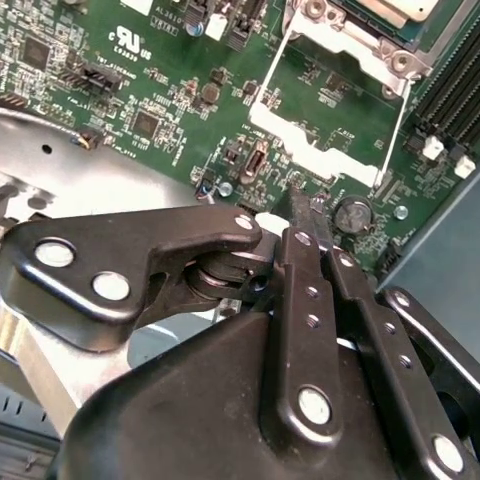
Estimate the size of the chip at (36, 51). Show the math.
True size: about 1.2 cm
Edge pixels: (32, 66), (39, 42)
Apparent size = sqrt((39 - 32)^2 + (66 - 42)^2) = 25 px
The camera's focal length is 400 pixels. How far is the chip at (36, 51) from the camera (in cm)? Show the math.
Depth = focal length * true size / apparent size = 400 * 1.2 / 25 = 19.2 cm
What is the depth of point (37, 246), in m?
0.07
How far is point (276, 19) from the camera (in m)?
0.18
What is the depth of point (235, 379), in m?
0.07
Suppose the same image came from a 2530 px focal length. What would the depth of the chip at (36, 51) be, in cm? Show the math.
Depth = focal length * true size / apparent size = 2530 * 1.2 / 25 = 121.4 cm
